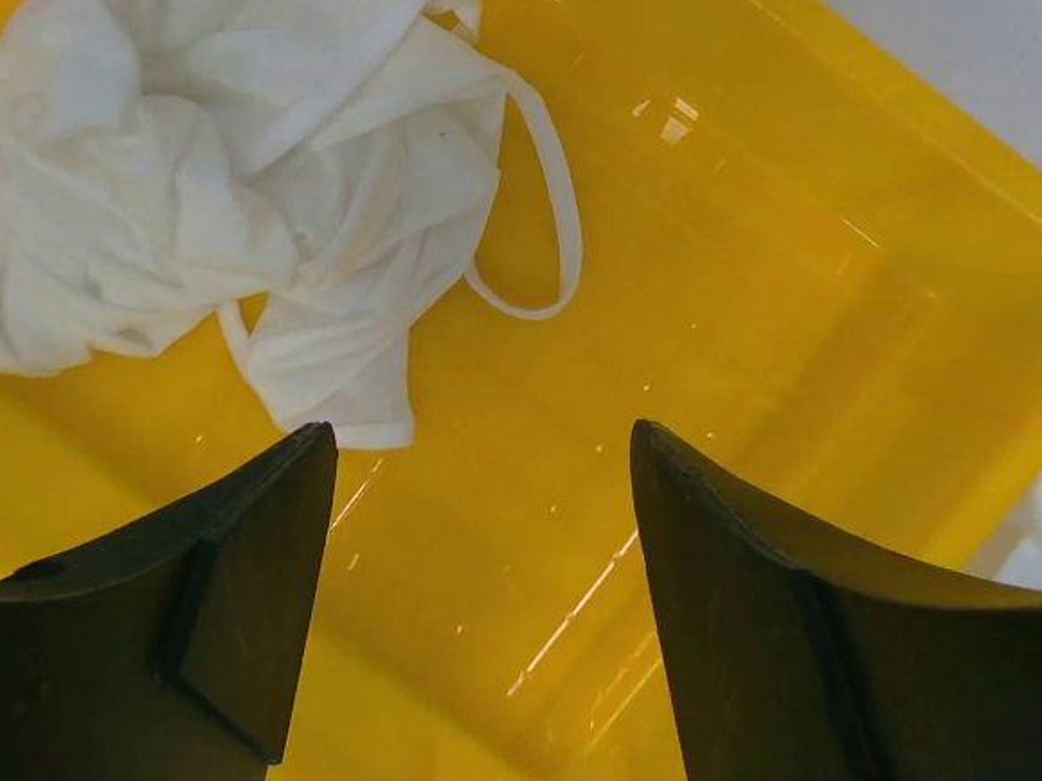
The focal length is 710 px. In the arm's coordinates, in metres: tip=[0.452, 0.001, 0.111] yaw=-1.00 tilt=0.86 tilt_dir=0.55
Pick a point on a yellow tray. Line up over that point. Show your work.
Yellow tray: at (808, 296)
Spot straight below the gripper: (475, 404)
Gap right in the picture ≈ 0.111 m
Gap up in the picture ≈ 0.036 m
Picture right, in the arm's axes = (cos(yaw), sin(yaw)) = (cos(-1.00), sin(-1.00)) = (0.540, -0.841)
Picture up, in the arm's axes = (-sin(yaw), cos(yaw)) = (0.841, 0.540)
Move = gap right * picture right + gap up * picture up = 0.111 * (0.540, -0.841) + 0.036 * (0.841, 0.540) = (0.090, -0.074) m
New position = tip + move = (0.452, 0.001) + (0.090, -0.074) = (0.542, -0.073) m
Length of the move = sqrt(0.090^2 + (-0.074)^2) = 0.117 m
Lined up before the move (within 0.02 m)? 0.117 >= 0.02, so no
